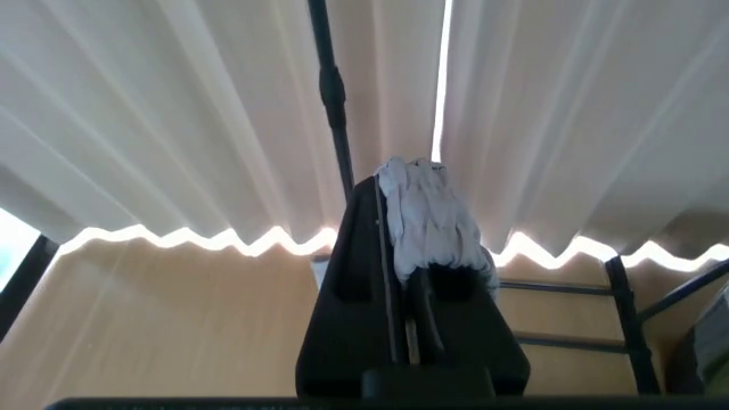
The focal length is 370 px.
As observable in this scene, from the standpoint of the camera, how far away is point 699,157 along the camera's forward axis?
0.812m

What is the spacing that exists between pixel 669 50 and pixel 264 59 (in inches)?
27.31

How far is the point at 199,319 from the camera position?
3.988ft

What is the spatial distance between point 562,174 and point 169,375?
49.13 inches

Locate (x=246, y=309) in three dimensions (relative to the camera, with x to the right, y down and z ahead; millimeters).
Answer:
(-384, 347, 1220)

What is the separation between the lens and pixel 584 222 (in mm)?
1029

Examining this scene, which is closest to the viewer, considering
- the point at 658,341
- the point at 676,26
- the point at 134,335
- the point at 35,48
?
the point at 676,26

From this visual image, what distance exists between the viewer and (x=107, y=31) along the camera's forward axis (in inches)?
27.61

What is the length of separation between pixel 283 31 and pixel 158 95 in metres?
0.343

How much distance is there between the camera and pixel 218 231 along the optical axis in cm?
131.5

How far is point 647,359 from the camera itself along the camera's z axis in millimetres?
997

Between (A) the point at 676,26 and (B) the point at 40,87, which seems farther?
(B) the point at 40,87

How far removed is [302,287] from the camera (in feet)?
4.066

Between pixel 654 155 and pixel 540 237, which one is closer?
pixel 654 155

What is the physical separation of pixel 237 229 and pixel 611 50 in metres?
1.103

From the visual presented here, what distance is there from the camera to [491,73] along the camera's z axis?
70.8 centimetres

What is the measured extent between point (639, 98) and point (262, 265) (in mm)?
1134

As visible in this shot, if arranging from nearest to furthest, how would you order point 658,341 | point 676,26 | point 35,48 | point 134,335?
point 676,26
point 35,48
point 658,341
point 134,335

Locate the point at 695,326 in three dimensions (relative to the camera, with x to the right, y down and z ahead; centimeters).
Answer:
(80.4, 30.0, 90.3)

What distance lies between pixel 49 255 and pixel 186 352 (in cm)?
76.0

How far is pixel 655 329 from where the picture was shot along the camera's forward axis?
3.426 ft

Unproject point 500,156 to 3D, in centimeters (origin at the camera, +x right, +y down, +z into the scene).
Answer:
(32.1, -11.0, 87.7)

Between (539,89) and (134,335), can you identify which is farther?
(134,335)
